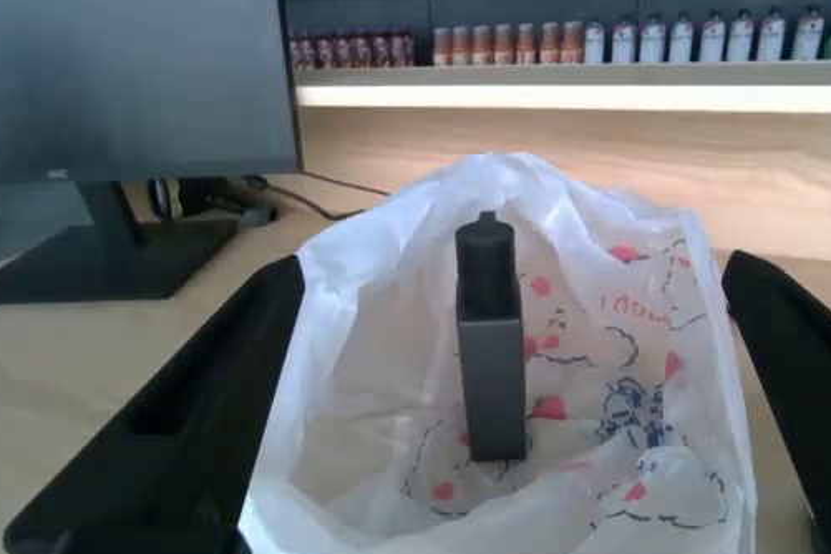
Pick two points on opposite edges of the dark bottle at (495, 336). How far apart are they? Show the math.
Physical span: about 3.2 cm
Endpoints: (458, 339), (522, 334)
Span in the image = sqrt((522 - 458)^2 + (339 - 334)^2) = 64 px
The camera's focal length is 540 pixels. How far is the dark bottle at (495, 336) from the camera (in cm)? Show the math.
Distance from the camera = focal length * physical span / span in the image = 540 * 3.2 / 64 = 27.0 cm
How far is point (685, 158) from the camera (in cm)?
50.1
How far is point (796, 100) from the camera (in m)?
0.385
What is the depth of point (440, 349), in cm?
38.9
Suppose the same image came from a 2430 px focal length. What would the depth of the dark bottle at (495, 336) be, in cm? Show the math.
Distance from the camera = focal length * physical span / span in the image = 2430 * 3.2 / 64 = 121.5 cm
